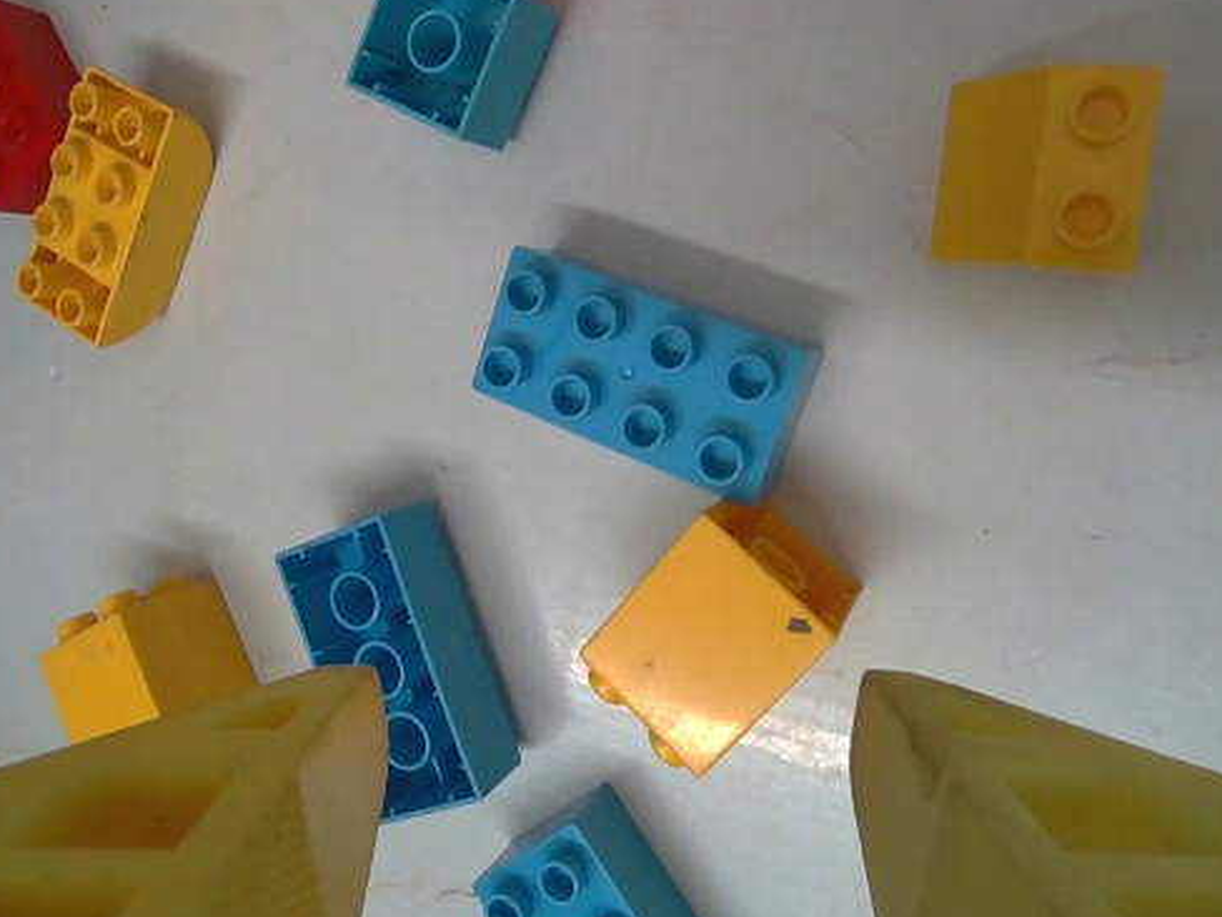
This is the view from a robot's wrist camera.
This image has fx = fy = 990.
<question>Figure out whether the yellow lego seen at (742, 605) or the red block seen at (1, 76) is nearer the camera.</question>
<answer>yellow lego</answer>
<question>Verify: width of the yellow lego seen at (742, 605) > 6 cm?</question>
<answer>no</answer>
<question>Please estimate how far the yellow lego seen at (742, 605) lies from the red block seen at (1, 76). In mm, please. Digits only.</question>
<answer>227</answer>
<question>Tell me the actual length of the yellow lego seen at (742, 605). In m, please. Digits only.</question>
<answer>0.045</answer>
